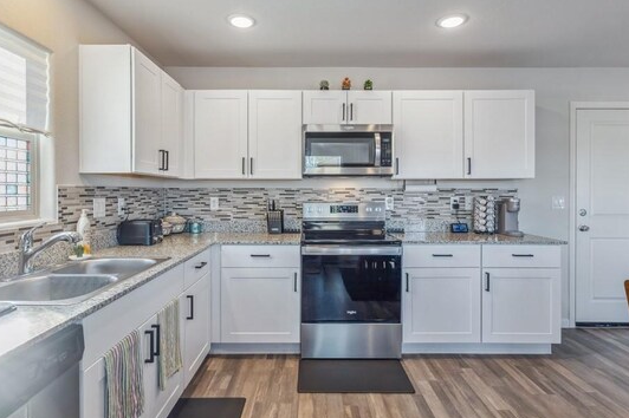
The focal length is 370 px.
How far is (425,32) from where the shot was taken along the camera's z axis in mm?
2561

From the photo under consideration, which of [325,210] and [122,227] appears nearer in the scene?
[122,227]

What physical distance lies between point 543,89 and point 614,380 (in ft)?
7.75

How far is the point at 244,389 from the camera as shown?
7.68 ft

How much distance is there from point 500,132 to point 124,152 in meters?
2.77

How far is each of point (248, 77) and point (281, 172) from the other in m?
0.98

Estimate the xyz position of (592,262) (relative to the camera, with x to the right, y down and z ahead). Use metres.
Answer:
(2.50, 0.48, 3.38)

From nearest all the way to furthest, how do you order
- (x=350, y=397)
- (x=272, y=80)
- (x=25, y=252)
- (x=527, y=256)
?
(x=25, y=252), (x=350, y=397), (x=527, y=256), (x=272, y=80)

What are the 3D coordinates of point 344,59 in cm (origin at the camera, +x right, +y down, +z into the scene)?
(25, -127, 308)

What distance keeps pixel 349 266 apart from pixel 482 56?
80.5 inches

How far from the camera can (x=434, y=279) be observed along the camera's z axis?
277 cm

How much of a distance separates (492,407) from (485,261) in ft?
3.22

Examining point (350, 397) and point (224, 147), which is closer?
point (350, 397)

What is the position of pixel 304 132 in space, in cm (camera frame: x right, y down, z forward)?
(-8, -61, 293)

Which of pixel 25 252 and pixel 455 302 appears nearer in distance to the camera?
pixel 25 252

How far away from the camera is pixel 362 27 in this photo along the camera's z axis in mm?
2478

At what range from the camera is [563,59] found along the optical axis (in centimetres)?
310

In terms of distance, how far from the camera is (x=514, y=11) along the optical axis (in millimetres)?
2269

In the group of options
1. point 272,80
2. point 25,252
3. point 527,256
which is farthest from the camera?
point 272,80

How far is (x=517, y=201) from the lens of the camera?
119 inches

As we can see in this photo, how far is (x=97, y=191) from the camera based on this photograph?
2312 millimetres

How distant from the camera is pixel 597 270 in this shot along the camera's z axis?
133 inches

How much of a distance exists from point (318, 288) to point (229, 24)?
1.93 m
